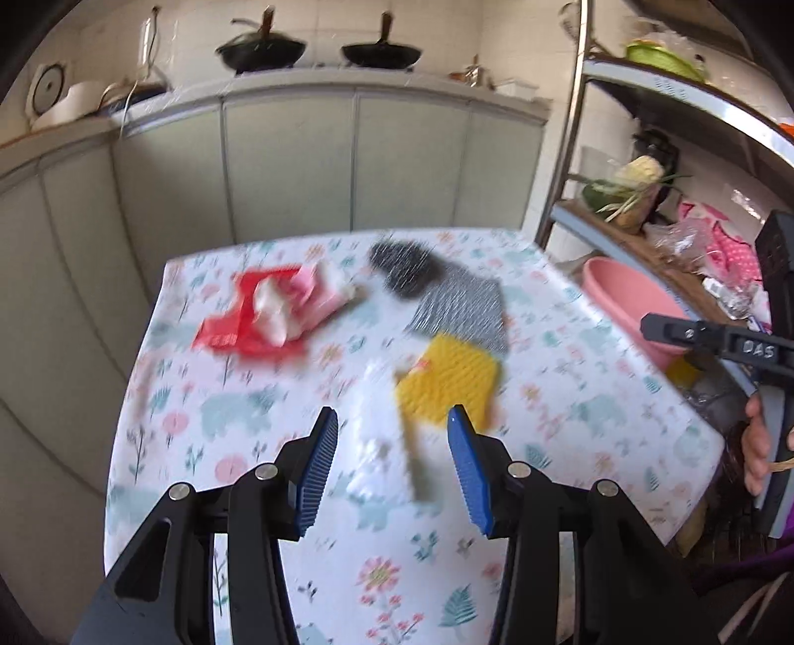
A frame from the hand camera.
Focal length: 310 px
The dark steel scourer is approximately 65 millimetres in width.
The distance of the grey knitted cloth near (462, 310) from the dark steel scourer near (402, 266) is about 71 millimetres.
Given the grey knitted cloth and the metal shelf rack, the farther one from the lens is the metal shelf rack.
